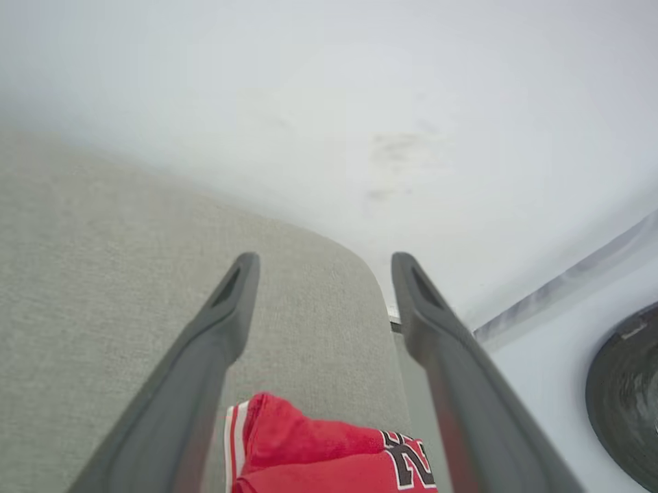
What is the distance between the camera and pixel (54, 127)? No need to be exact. About 19 inches.
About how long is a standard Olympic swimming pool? An Olympic swimming pool is 50 metres long.
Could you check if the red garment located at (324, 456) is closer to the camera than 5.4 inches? No.
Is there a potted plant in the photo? No, there is no potted plant in view.
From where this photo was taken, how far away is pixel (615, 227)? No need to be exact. About 27 inches.
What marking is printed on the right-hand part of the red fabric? It has black characters outlined in white.
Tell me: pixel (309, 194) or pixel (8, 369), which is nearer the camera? Pixel (8, 369).
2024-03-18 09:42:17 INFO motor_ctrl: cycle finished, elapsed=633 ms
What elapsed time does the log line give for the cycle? 633 ms
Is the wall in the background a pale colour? Yes, it is.
